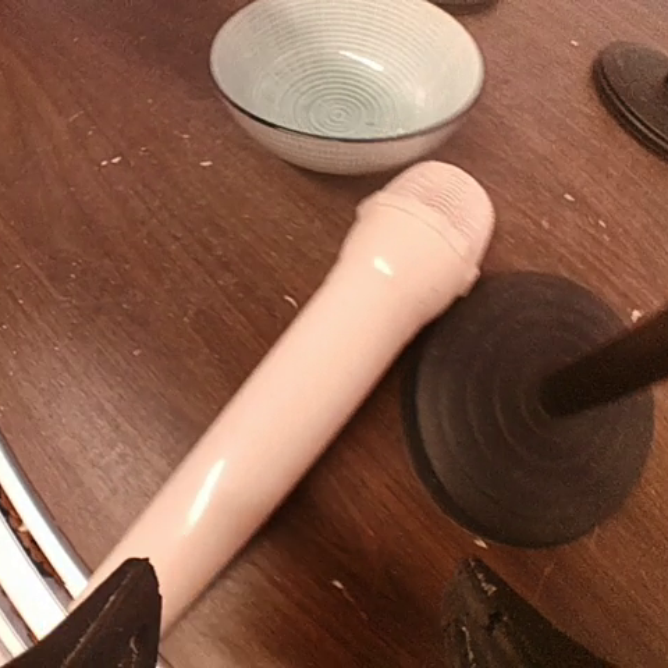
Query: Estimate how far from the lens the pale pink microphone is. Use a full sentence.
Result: The pale pink microphone is at a depth of 0.148 m.
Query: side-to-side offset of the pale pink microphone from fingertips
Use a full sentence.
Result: Centering the tool tip on the pale pink microphone calls for a sideways translation of 0.037 m to the right.
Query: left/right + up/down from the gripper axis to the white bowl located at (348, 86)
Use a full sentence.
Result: To center the white bowl located at (348, 86) on the tool axis, the gripper moves 0.024 m to the right and 0.111 m up.
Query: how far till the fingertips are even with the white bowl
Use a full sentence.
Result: The axial distance from the jaws to the white bowl is 0.169 m.
